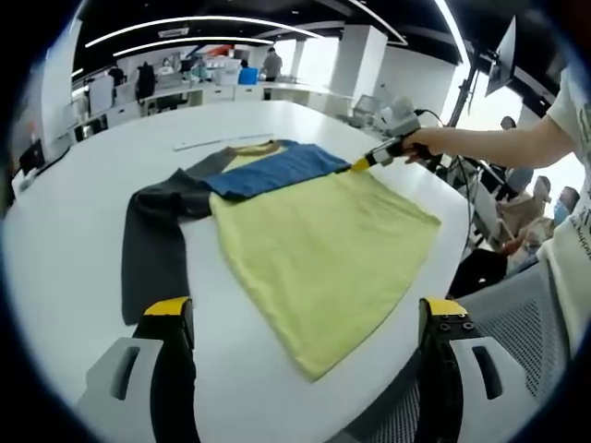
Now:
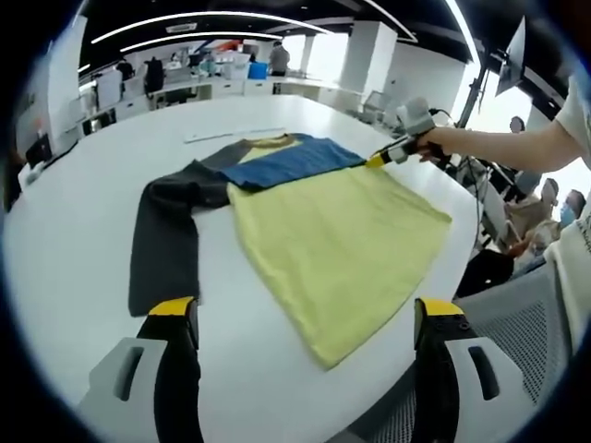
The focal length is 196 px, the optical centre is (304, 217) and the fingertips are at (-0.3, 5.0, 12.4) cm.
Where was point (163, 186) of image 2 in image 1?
[148, 197]
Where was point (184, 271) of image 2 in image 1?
[173, 278]
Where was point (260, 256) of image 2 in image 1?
[243, 266]
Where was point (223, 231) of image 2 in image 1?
[207, 240]
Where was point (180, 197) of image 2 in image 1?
[164, 206]
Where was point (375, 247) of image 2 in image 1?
[360, 254]
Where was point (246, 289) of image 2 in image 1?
[230, 299]
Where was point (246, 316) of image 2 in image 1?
[231, 326]
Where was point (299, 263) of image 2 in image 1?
[282, 273]
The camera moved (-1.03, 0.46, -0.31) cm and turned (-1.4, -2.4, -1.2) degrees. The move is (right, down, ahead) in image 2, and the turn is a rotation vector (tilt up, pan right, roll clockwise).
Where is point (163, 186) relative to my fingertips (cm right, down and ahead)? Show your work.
In image 1: (148, 197)
Lens distortion: too large to triangulate
Depth ≈ 23.0 cm
Right of the camera ≈ -20.4 cm
Down from the camera ≈ -4.5 cm
From the fingertips = (right, down, depth) − fingertips = (-20.4, -4.5, 23.0) − (-0.3, 5.0, 12.4) = (-20.1, -9.5, 10.6) cm
If I closed now, would that point be between the fingertips? no
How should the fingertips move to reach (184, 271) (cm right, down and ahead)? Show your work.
In image 1: (173, 278)
Lens distortion: too large to triangulate
Depth ≈ 17.4 cm
Right of the camera ≈ -12.7 cm
Down from the camera ≈ 5.7 cm
From the fingertips = (right, down, depth) − fingertips = (-12.7, 5.7, 17.4) − (-0.3, 5.0, 12.4) = (-12.4, 0.7, 5.0) cm
If I closed now, would that point be between the fingertips? no
